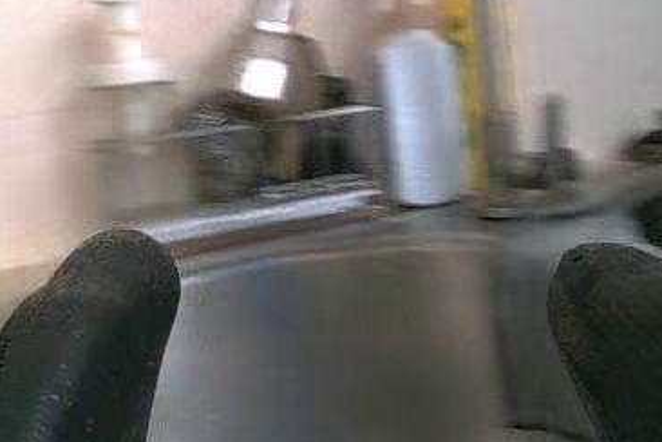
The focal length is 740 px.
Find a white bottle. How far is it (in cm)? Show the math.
Position in the image: (416, 64)
Opposite edges: (379, 84), (458, 76)
Size in the image = √((458 - 379)² + (84 - 76)²) = 79 px
Actual size ≈ 5.9 cm
Depth = focal length × actual size / size in the image = 740 × 5.9 / 79 = 55.3 cm
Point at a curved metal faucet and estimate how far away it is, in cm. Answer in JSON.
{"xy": [275, 8], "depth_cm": 34.7}
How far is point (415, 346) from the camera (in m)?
0.479
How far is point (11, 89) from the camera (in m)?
0.512
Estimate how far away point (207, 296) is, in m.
0.468
